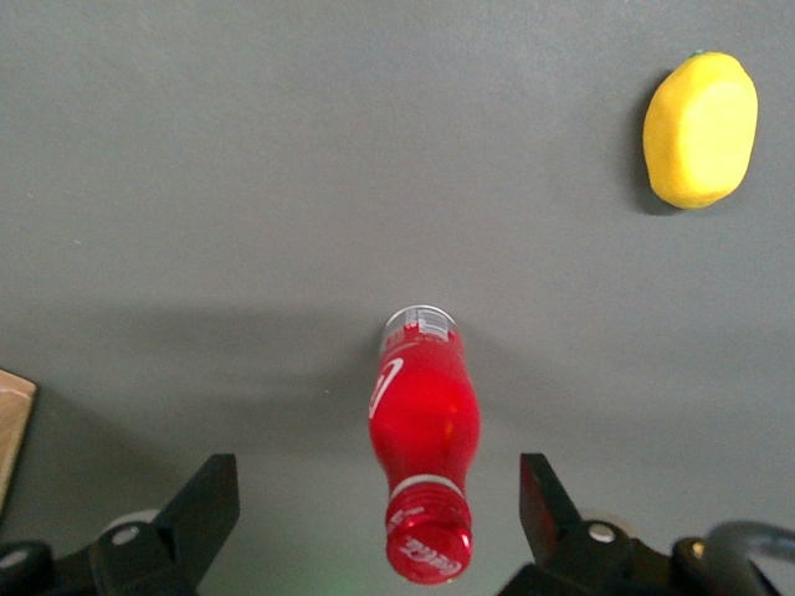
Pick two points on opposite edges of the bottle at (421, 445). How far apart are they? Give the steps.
Physical size ≈ 4.2 cm
Edge pixels: (372, 445), (477, 445)
Size in pixels = 477 − 372 = 105 px
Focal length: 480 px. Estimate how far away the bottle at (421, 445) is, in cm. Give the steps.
Distance from the camera = focal length × physical size ÷ size in pixels = 480 × 4.2 ÷ 105 = 19.2 cm
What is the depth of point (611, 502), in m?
0.362
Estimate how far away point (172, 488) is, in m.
0.353
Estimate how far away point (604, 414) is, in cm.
34.2
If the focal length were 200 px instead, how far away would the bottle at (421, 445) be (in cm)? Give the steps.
Distance from the camera = focal length × physical size ÷ size in pixels = 200 × 4.2 ÷ 105 = 8.0 cm
